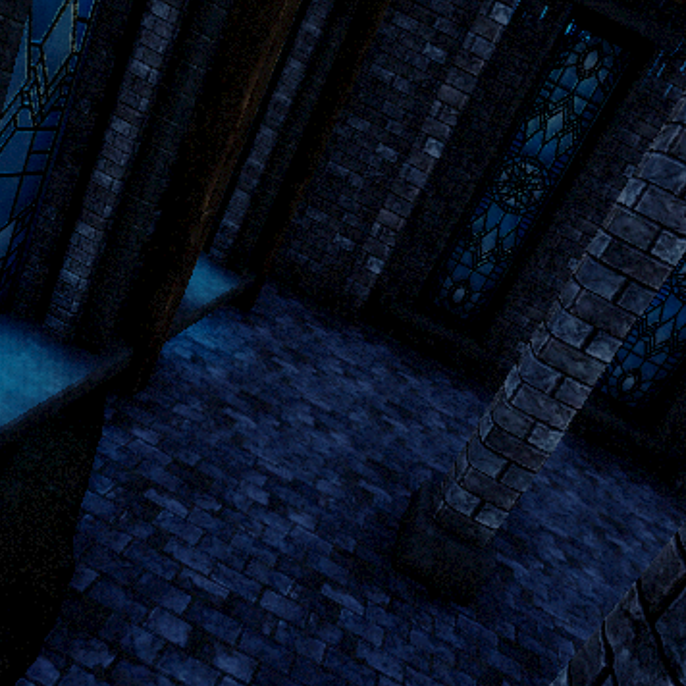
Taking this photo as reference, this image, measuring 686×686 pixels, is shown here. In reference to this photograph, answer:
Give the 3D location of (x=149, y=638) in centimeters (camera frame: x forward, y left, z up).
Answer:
(379, 113, -173)

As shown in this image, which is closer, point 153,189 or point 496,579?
point 153,189

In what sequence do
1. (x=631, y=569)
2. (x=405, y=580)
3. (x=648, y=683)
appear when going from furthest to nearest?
(x=631, y=569)
(x=405, y=580)
(x=648, y=683)

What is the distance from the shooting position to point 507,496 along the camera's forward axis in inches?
192

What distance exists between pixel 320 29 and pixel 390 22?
2.36 meters

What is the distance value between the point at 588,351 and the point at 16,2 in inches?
154

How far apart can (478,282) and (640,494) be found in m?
3.89

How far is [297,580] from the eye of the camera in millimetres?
4671

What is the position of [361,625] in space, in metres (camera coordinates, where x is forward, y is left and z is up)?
(4.57, -0.14, -2.02)

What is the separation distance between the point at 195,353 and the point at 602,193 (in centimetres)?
609

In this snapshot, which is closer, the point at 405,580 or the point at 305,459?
the point at 405,580

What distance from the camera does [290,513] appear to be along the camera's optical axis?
207 inches

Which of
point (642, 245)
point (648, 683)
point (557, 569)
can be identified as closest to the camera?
point (648, 683)

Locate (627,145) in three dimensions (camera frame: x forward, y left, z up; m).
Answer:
(8.37, -4.01, 2.80)

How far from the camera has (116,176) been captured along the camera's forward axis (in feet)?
13.9

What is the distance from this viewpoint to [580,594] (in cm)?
610

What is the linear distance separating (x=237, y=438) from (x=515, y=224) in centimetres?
567

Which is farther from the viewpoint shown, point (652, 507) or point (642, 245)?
point (652, 507)

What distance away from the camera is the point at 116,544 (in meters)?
4.26

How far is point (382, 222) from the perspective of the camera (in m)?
9.18

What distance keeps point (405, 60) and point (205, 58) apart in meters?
5.25

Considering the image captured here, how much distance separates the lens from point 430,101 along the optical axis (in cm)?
855

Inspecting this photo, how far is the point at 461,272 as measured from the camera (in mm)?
9671
